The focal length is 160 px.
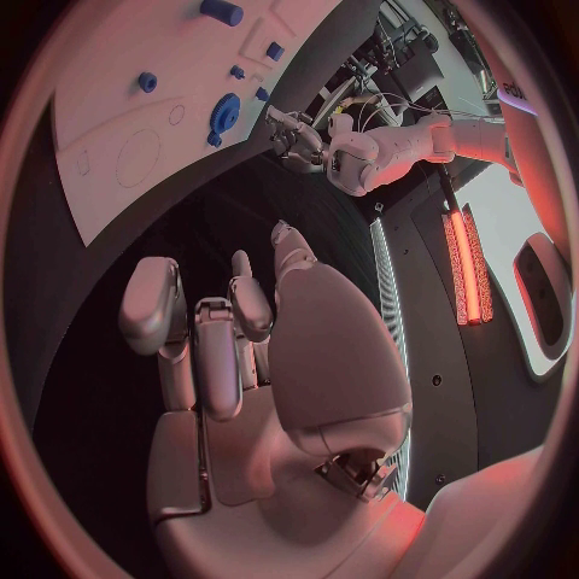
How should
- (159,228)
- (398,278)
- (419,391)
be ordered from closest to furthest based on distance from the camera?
(159,228), (419,391), (398,278)

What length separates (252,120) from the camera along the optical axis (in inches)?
11.61

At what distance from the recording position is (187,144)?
182 mm

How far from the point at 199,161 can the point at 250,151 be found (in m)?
0.259

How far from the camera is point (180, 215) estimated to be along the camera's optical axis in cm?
30.4

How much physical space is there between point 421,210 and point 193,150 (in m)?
2.674

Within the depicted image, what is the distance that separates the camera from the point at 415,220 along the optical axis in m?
1.756

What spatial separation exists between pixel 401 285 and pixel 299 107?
1.698 metres

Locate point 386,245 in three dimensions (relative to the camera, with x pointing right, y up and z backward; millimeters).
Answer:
(1433, 498, -2010)

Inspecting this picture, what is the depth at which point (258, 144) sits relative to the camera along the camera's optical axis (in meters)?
0.473

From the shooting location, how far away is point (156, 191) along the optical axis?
0.653 ft

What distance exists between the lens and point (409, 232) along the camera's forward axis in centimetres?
176.1

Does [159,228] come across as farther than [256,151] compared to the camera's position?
No

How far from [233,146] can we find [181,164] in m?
0.196

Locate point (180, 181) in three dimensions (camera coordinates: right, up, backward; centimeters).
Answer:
(-20.3, 16.8, -25.1)

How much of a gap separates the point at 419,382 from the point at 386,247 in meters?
1.506

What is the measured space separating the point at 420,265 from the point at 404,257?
25.9 centimetres

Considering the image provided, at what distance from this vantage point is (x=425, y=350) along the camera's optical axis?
3.376ft

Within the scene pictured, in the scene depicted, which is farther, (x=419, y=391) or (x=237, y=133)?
(x=419, y=391)

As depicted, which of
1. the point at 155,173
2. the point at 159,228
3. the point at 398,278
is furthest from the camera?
the point at 398,278

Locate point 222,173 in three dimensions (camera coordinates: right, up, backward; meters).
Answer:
(-0.182, 0.272, -0.409)

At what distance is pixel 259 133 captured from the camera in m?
0.410
